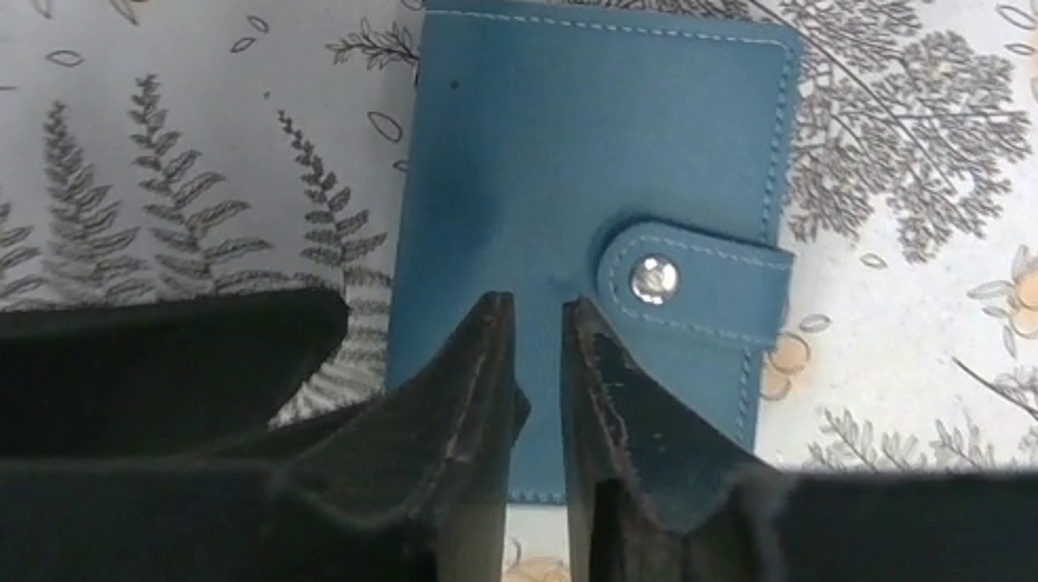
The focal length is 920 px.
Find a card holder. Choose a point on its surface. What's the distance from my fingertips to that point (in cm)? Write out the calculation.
Where the fingertips would meet: pixel (535, 319), depth ≈ 14.9 cm
Card holder: pixel (602, 117), depth ≈ 18.1 cm
Ahead = object depth − fingertip depth = 18.1 − 14.9 = 3.2 cm
Right of the fingertips ≈ 1.3 cm
Down from the fingertips ≈ -3.6 cm
Distance = √(ahead² + right² + down²) = √(3.2² + 1.3² + (-3.6)²) = 5.0 cm
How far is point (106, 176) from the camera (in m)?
0.19
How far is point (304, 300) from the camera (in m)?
0.18
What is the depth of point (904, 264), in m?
0.21
